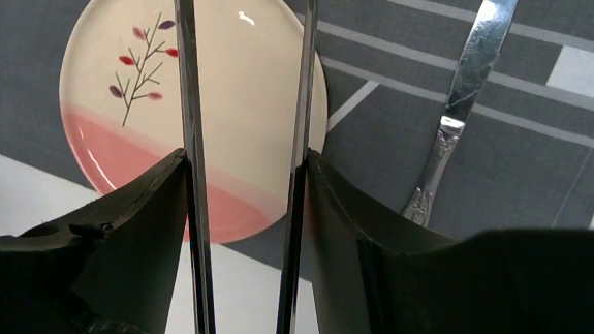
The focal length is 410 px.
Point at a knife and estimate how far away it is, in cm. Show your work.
Position in the image: (494, 19)
Endpoints: (455, 76), (481, 86)
Apparent size = sqrt((481 - 455)^2 + (86 - 76)^2) = 28 px
Real size ≈ 1.7 cm
Distance = focal length * real size / apparent size = 410 * 1.7 / 28 = 24.9 cm
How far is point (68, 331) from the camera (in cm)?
6.2
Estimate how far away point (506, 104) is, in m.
0.246
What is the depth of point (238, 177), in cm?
29.7
